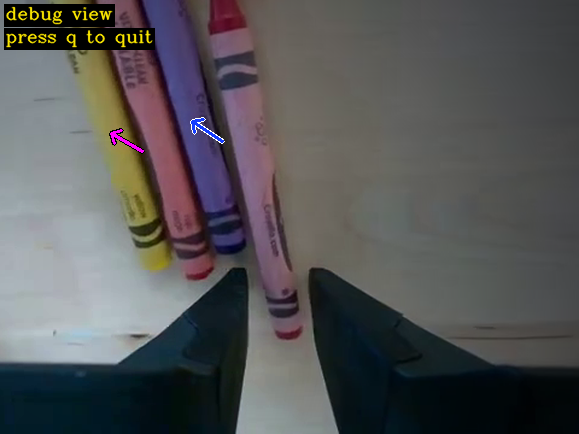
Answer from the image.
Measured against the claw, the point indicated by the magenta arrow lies left.
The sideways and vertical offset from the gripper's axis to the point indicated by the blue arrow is 0.02 metres left and 0.05 metres up.
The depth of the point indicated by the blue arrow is 0.09 metres.
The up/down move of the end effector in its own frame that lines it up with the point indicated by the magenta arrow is 0.04 metres up.
